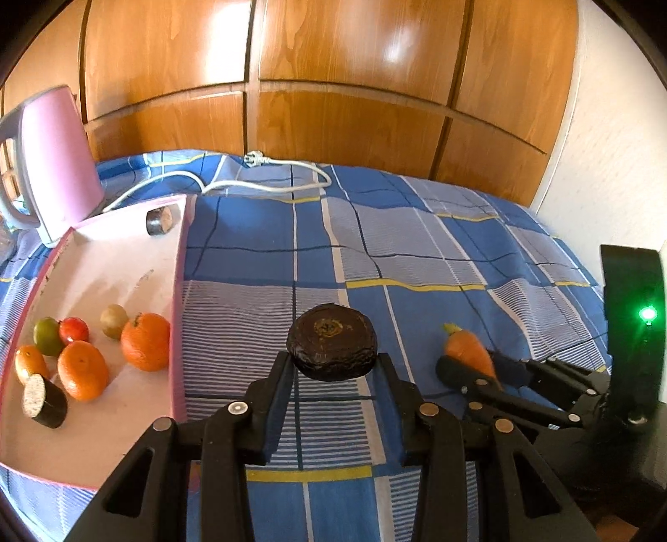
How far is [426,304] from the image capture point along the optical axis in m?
0.224

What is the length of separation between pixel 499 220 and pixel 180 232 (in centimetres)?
49.5

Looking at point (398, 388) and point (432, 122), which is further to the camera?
point (432, 122)

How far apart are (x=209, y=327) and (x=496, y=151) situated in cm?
66.6

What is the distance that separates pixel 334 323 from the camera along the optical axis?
120 mm

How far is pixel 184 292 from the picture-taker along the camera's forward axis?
0.195 m

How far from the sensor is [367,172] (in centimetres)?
43.9

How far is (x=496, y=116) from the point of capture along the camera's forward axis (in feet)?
1.380

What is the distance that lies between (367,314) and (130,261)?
0.244 m

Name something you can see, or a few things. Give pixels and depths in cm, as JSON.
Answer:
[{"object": "pink tray", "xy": [175, 291], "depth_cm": 16.0}]

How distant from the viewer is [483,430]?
0.063 metres

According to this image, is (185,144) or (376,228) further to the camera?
(185,144)

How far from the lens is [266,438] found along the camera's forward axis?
0.209 ft

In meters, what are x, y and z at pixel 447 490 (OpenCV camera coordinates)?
(0.027, 0.050, 0.039)

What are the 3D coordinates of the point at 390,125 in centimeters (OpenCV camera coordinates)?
(11.1, -28.6, 43.9)

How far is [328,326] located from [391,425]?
0.182 feet

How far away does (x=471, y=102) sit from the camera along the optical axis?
1.324 feet
